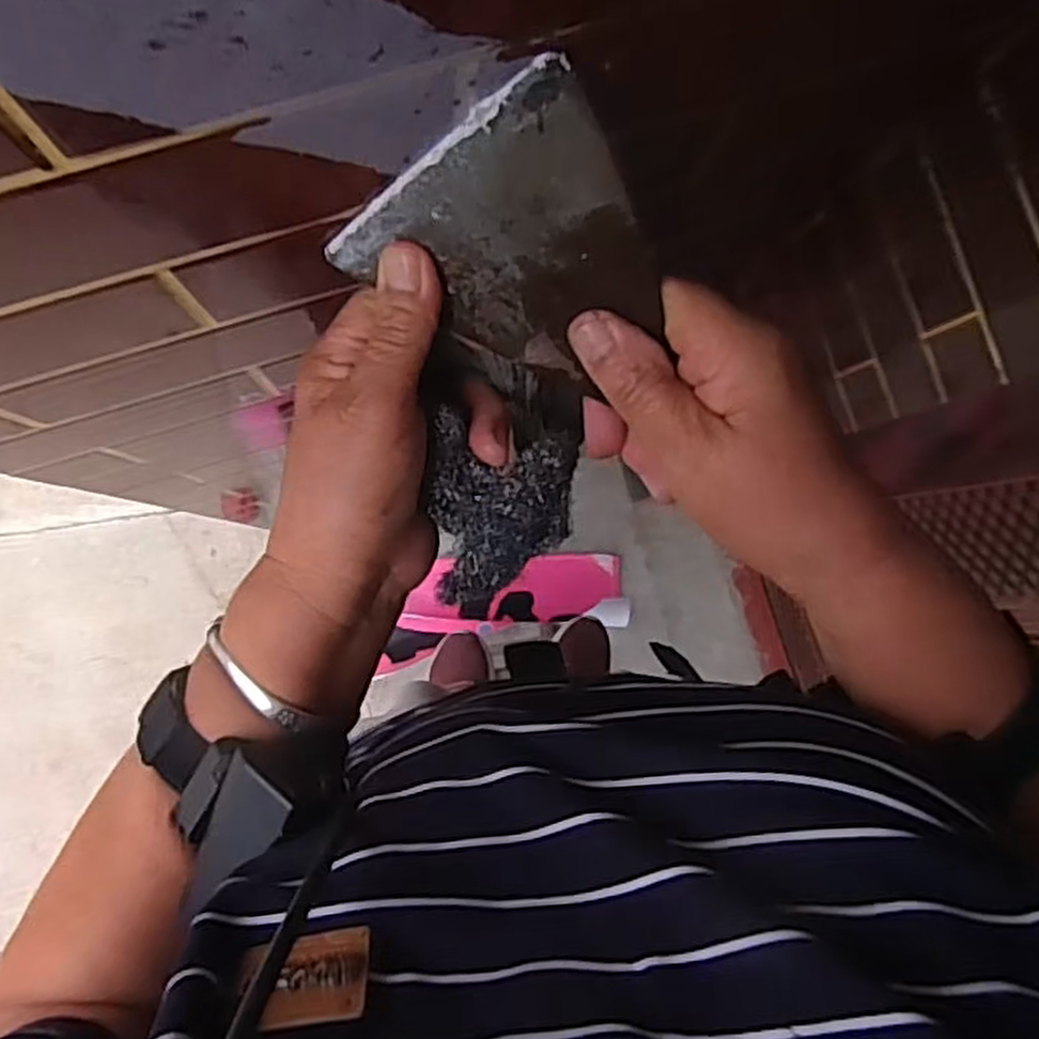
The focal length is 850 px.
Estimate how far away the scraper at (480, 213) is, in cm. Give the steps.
Opposite edges: (335, 269), (564, 56)
True span ≈ 9.9 cm
Span in the image = √((564 - 335)² + (269 - 56)²) = 313 px
Distance = focal length · true span / span in the image = 850 · 9.9 / 313 = 26.9 cm
